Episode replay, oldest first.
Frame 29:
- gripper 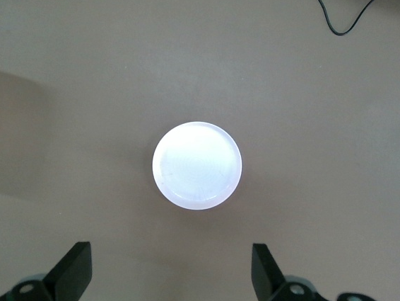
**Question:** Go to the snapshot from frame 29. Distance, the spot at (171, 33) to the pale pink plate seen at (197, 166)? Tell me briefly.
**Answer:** Roughly 10.9 inches.

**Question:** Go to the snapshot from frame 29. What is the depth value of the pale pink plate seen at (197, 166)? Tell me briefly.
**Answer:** Looks like 22.7 inches.

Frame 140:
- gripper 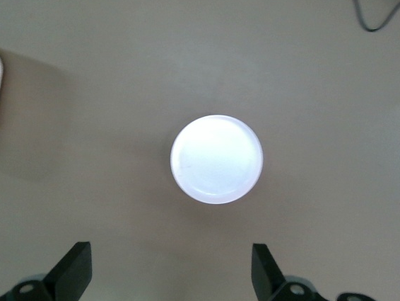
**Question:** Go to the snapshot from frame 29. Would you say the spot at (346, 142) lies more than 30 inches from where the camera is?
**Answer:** No.

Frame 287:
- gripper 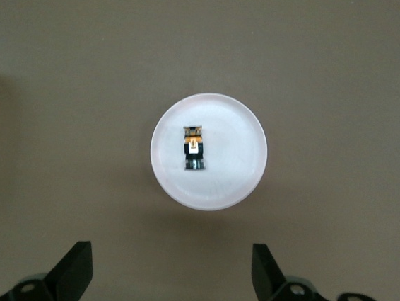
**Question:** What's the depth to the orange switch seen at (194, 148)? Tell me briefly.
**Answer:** Looks like 16.8 inches.

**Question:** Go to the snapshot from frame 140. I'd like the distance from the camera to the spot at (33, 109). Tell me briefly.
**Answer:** About 22.4 inches.

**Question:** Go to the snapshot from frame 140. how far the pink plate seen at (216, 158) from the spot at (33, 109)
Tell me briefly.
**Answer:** Close to 15.9 inches.

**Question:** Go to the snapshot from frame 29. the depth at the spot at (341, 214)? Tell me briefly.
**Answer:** Roughly 23.7 inches from the viewpoint.

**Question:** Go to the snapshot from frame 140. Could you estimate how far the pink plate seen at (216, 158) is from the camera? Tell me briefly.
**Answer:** Close to 22.5 inches.

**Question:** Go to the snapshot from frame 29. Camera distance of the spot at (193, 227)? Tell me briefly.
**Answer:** It's roughly 23.7 inches from the lens.

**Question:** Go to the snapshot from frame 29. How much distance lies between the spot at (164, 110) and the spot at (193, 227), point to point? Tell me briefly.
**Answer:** Close to 10.3 inches.

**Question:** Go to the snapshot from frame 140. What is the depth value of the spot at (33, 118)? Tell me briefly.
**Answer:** About 22.5 inches.

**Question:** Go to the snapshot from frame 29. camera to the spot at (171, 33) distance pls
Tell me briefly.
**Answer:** About 21.7 inches.

